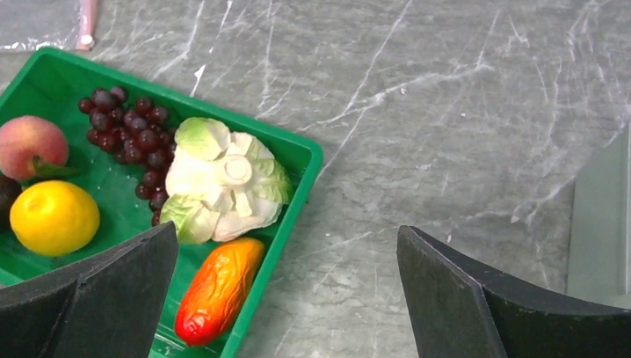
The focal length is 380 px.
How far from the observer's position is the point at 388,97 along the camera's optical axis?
475mm

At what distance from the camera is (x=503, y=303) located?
7.3 centimetres

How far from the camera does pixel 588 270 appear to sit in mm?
350

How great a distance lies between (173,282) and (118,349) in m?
0.320

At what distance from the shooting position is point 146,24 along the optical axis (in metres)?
0.529

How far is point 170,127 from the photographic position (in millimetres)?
430

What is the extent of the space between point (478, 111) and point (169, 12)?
43.8 centimetres

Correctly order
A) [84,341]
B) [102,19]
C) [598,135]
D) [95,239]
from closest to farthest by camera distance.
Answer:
1. [84,341]
2. [95,239]
3. [598,135]
4. [102,19]

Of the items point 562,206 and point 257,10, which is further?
point 257,10

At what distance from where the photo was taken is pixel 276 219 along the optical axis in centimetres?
38.3

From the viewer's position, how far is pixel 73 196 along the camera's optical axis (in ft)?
1.231

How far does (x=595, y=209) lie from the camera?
0.364 meters

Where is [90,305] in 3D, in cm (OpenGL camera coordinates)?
(-5.3, -3.0, -8.6)

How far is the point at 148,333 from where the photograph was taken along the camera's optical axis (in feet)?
0.394

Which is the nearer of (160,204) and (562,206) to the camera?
(160,204)

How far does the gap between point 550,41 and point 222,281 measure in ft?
1.626

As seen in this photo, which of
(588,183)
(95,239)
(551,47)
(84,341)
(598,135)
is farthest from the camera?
(551,47)

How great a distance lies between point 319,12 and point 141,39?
0.249 m

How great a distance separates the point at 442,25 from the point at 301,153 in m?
0.280

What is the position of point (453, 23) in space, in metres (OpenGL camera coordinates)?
(0.182, 0.206, -0.513)

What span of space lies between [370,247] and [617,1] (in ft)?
1.548

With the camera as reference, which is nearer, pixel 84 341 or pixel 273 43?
pixel 84 341

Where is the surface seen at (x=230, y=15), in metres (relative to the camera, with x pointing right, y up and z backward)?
(-0.119, 0.228, -0.529)
